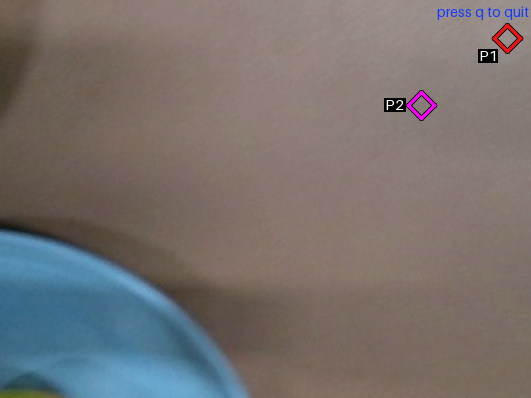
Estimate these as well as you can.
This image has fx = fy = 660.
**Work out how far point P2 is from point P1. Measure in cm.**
Just about 3.4 centimeters.

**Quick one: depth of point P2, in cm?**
Its depth is about 22.6 centimeters.

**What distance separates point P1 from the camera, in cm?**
22.3 centimeters or so.

